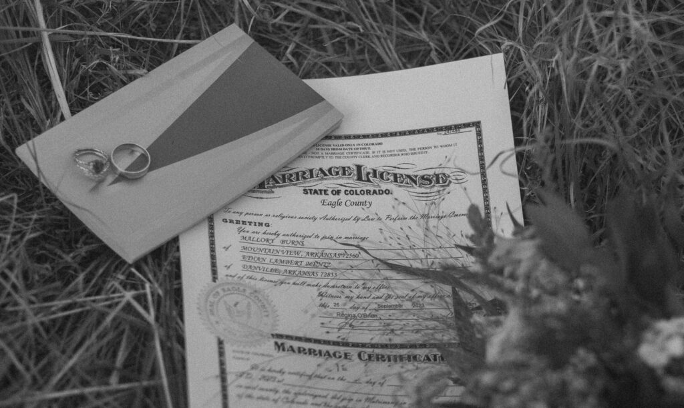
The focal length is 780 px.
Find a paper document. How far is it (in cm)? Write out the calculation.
Location: (331, 287)
Endpoints: (219, 404), (501, 57)
Span in pixels = √((501 − 219)² + (404 − 57)²) = 447 px
Physical span ≈ 27.8 cm
Distance = focal length × physical span ÷ span in pixels = 780 × 27.8 ÷ 447 = 48.5 cm
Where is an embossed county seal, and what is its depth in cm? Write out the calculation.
Location: (238, 313)
Endpoints: (202, 294), (273, 330)
Span in pixels = √((273 − 202)² + (330 − 294)²) = 80 px
Physical span ≈ 4.8 cm
Distance = focal length × physical span ÷ span in pixels = 780 × 4.8 ÷ 80 = 46.8 cm
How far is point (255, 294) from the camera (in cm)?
47.3
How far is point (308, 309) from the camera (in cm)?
47.1
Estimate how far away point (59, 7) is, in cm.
50.8
